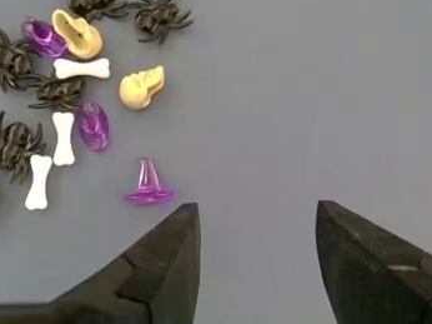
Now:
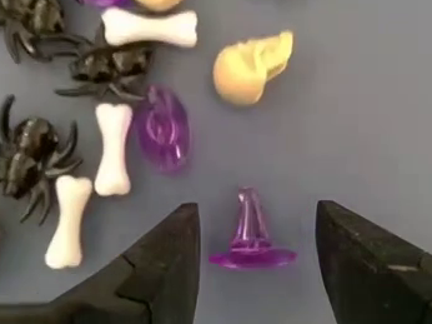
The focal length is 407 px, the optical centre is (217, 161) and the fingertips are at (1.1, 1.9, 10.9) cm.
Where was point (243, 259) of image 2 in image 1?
[142, 196]
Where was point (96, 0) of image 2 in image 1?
[50, 55]
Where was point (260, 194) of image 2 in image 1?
[153, 161]
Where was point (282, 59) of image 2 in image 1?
[157, 81]
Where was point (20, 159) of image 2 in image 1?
[9, 147]
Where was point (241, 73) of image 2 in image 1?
[133, 90]
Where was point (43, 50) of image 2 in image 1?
[20, 84]
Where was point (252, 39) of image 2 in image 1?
[140, 71]
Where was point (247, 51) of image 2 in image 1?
[136, 77]
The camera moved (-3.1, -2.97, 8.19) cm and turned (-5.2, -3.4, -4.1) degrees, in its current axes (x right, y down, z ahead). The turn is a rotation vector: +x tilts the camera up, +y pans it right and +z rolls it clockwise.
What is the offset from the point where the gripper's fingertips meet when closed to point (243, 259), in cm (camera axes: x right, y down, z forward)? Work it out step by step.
Match in image 1: (142, 196)
Lens distortion: small
Corrected for the turn = (142, 196) rotated by (5.2, 3.4, 4.1) degrees = (166, 154)
Shift in y = 154 - 259 = -105 px
Pixels from centre = 154 - 161 = -7 px
Depth = (focal length · move down - pixels from centre · move ahead) / shift = (407 · (-2.97) - (-7) · 8.19) / (-105) = (-1208.79 - (-57.33)) / (-105) = -1151.46 / (-105) = 11.0 cm
Right of the camera = (x - centre x) · depth / focal length = (243 - 217) · 11.0 / 407 = 0.7 cm
Down from the camera = (y - centre y) · depth / focal length = (259 - 161) · 11.0 / 407 = 2.6 cm
Offset = (right, down, depth) - fingertips = (0.7, 2.6, 11.0) - (1.1, 1.9, 10.9) = (-0.4, 0.7, 0.1) cm
If I closed now, would that point be between the fingertips? yes
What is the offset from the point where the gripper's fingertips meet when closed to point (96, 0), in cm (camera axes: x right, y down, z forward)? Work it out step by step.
Match in image 1: (50, 55)
Lens distortion: small
Corrected for the turn = (50, 55) rotated by (5.2, 3.4, 4.1) degrees = (82, 6)
Shift in x = 82 - 96 = -14 px
Pixels from centre = 82 - 217 = -135 px
Depth = (focal length · move right - pixels from centre · move ahead) / shift = (407 · (-3.1) - (-135) · 8.19) / (-14) = (-1261.7 - (-1105.65)) / (-14) = -156.05 / (-14) = 11.1 cm
Right of the camera = (x - centre x) · depth / focal length = (96 - 217) · 11.1 / 407 = -3.3 cm
Down from the camera = (y - centre y) · depth / focal length = (0 - 161) · 11.1 / 407 = -4.4 cm
Offset = (right, down, depth) - fingertips = (-3.3, -4.4, 11.1) - (1.1, 1.9, 10.9) = (-4.4, -6.3, 0.2) cm
If I closed now, would that point be between the fingertips? no
